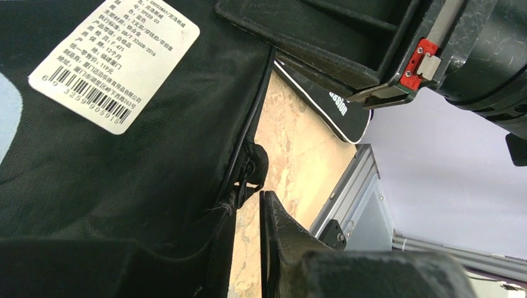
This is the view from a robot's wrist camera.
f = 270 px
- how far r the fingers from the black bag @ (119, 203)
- 6.7 cm
